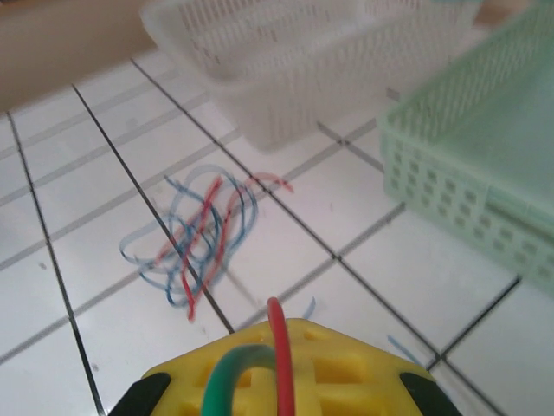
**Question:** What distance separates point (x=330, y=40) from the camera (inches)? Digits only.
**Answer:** 19.8

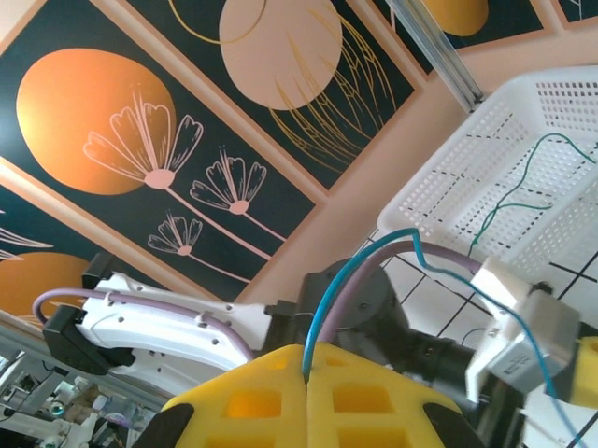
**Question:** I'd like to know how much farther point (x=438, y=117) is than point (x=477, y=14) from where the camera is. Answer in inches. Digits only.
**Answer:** 7.8

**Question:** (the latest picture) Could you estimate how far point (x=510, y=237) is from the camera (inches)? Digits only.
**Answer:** 21.4

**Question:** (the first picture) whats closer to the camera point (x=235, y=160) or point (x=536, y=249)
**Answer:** point (x=536, y=249)

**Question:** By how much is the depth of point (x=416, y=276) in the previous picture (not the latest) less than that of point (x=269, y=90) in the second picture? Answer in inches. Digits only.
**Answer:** 19.3

